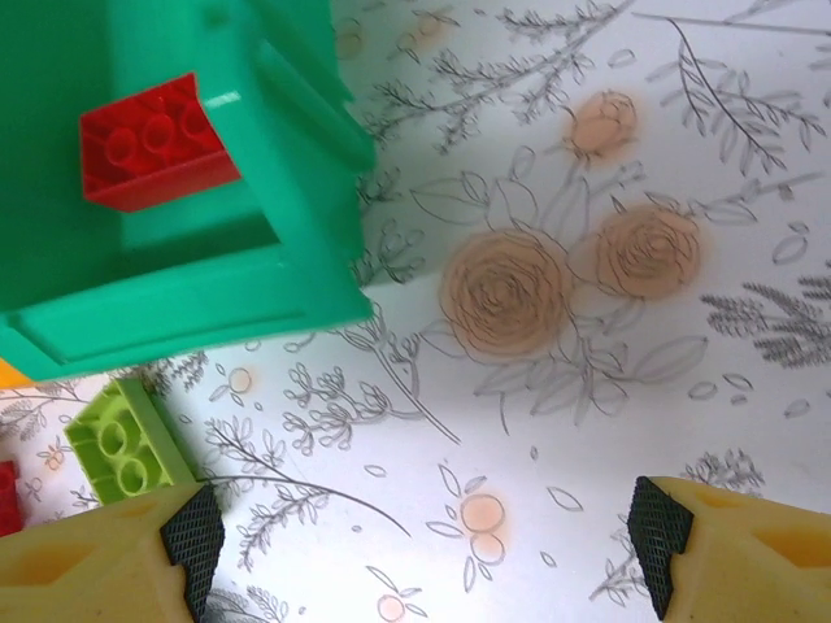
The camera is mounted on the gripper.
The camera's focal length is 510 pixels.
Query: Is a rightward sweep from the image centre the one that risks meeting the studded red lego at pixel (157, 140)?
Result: no
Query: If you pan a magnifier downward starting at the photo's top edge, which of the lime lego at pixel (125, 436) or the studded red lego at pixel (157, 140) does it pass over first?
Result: the studded red lego
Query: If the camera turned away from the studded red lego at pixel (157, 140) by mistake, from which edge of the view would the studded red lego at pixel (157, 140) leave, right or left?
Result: left
